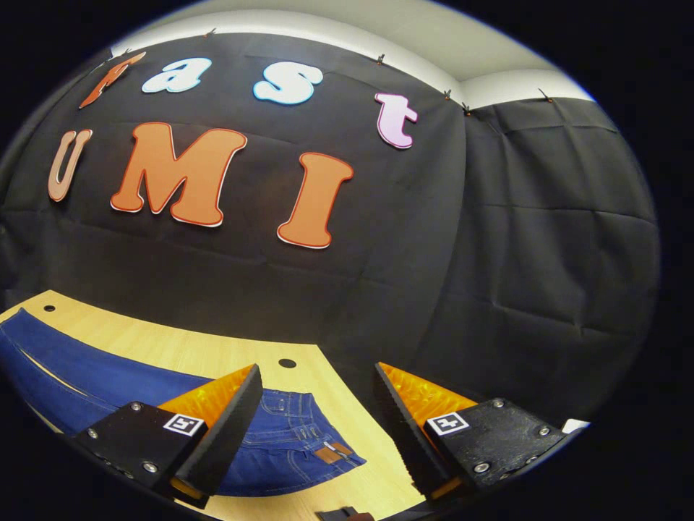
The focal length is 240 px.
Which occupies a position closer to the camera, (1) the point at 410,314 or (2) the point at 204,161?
(2) the point at 204,161

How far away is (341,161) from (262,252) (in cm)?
37.1

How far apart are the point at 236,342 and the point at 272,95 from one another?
85.2cm

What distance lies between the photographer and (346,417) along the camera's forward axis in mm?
387

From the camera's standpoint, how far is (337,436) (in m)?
0.312

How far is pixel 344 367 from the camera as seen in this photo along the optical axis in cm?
75.4

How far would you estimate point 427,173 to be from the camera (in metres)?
0.727

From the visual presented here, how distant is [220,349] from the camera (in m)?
0.525

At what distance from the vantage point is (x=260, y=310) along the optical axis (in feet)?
2.029

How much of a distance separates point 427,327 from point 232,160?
87.8cm

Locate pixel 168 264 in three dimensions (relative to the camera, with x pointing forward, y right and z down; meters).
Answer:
(0.479, -0.466, 0.009)

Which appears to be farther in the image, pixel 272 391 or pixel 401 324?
pixel 401 324

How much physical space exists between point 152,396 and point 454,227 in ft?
3.262

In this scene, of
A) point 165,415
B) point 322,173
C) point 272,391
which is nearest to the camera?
point 165,415

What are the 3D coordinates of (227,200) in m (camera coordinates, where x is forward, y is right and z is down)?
(0.509, -0.296, -0.177)

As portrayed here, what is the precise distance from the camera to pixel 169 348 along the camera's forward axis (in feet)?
1.395

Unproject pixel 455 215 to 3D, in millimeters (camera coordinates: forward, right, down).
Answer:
(754, 392, -179)

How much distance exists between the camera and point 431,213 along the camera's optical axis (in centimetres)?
73.9

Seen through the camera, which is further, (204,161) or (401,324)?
(401,324)

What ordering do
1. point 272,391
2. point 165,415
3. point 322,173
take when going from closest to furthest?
point 165,415 → point 272,391 → point 322,173

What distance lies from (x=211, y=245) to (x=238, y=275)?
118 millimetres

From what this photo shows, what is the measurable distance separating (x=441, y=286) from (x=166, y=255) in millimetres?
875

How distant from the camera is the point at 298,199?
23.11 inches
